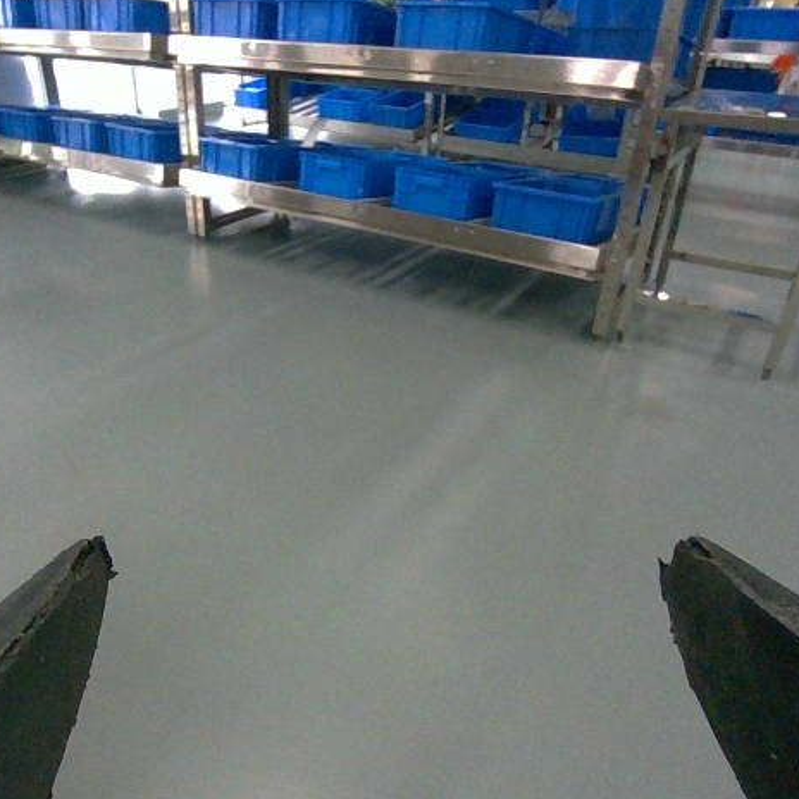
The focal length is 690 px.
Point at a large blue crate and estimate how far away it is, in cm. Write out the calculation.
Position in the image: (567, 207)
Edges: (495, 195), (616, 214)
Span in the image = √((616 − 495)² + (214 − 195)²) = 122 px
Physical span ≈ 41.1 cm
Depth = focal length × physical span ÷ span in the image = 690 × 41.1 ÷ 122 = 232.5 cm
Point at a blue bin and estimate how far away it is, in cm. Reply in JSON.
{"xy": [305, 18], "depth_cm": 246.6}
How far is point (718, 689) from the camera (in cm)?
8.9
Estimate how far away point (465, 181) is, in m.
2.41
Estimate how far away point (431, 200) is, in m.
2.50
